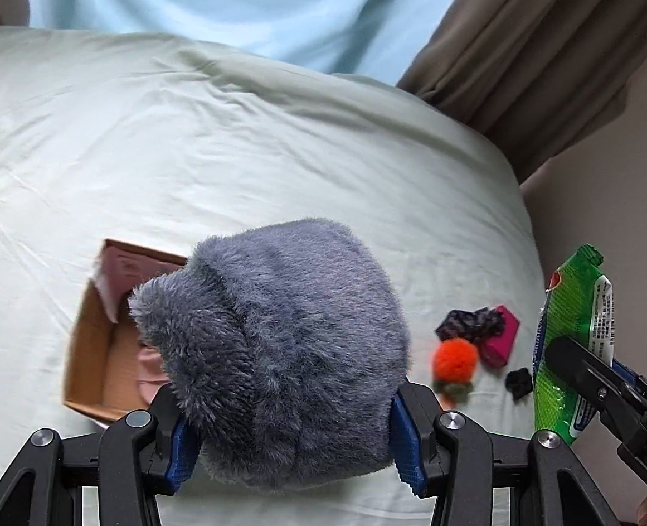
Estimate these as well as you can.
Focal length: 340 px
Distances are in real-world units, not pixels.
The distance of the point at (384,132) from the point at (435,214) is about 20.3 cm.
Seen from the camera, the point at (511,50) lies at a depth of 64.2 cm.
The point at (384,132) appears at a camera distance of 68.1 cm.
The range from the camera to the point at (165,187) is 45.3 cm.
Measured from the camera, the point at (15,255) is 31.5 cm away.
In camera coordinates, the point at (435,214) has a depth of 65.0 cm.
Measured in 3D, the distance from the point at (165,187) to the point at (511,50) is 84.7 cm.
